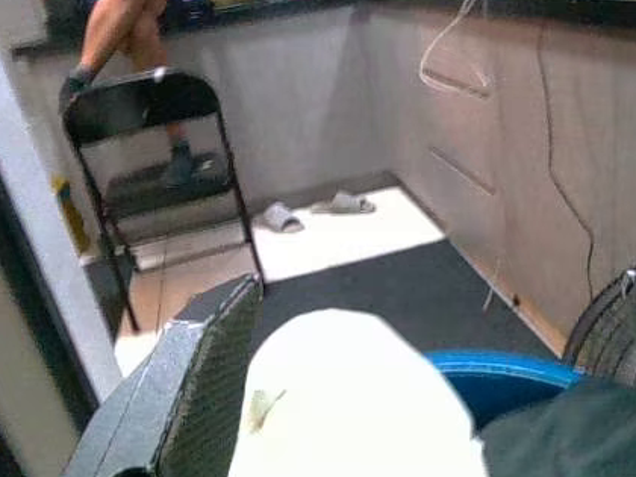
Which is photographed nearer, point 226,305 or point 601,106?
point 226,305

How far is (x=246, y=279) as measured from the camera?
0.355 feet

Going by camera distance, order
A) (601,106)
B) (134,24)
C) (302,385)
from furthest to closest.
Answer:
(134,24) → (601,106) → (302,385)

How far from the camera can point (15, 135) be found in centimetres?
102.0

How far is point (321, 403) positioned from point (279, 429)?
20 millimetres

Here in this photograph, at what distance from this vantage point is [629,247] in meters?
0.974

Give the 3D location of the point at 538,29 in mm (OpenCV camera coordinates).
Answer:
(395, -376, 1071)

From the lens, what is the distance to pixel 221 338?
0.301 feet

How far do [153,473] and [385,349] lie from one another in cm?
23.0

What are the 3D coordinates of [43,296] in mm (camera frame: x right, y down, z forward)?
(-420, 88, 982)

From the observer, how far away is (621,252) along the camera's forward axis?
994 mm

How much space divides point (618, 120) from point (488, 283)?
70.9 centimetres

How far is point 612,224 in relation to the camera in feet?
3.284

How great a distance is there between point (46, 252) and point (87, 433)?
1038mm

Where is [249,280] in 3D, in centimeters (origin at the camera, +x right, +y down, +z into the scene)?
(-1.2, 0.7, 10.8)

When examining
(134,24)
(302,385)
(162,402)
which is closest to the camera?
(162,402)

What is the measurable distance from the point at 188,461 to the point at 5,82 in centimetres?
109.8

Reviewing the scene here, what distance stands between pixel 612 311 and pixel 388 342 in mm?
419

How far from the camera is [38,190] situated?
1.059m

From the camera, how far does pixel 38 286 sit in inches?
38.48

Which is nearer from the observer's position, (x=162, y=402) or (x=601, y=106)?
(x=162, y=402)

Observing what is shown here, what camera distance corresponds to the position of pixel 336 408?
0.267m

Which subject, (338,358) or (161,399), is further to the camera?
(338,358)
